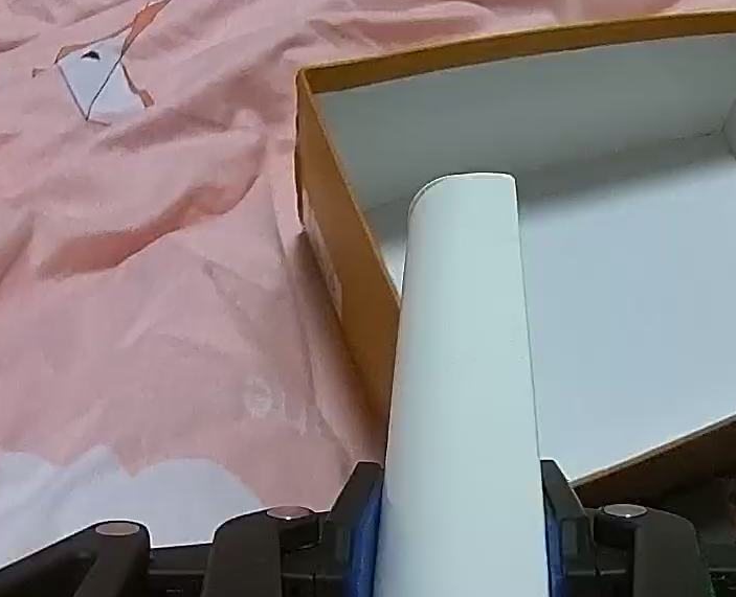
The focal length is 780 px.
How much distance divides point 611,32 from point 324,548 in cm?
35.0

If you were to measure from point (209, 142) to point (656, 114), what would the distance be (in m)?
0.269

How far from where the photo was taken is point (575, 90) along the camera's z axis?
407 millimetres

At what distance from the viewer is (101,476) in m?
0.246

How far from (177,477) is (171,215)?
17.8 cm

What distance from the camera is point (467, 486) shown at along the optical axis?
114mm

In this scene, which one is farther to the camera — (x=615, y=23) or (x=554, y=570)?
(x=615, y=23)

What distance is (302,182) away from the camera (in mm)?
376

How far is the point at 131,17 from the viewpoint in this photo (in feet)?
1.629

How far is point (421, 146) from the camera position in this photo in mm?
404

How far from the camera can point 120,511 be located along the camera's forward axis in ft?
0.780

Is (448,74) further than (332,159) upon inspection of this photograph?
Yes

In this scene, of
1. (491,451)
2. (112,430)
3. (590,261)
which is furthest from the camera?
(590,261)

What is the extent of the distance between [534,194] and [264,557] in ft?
1.264

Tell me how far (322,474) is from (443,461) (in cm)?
17.7

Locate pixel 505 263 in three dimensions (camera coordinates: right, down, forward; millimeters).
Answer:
(27, -7, 152)

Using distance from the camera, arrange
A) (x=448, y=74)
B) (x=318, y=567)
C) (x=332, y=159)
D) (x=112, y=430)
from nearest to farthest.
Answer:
(x=318, y=567) < (x=112, y=430) < (x=332, y=159) < (x=448, y=74)

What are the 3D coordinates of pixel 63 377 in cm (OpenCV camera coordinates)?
(-11.9, 3.0, 28.6)

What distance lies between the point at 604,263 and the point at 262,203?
0.192 meters

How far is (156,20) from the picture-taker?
0.492 metres

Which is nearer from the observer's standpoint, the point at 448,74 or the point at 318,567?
the point at 318,567

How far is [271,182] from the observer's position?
43.0cm

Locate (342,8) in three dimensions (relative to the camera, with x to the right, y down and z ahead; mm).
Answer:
(-21, -201, 519)
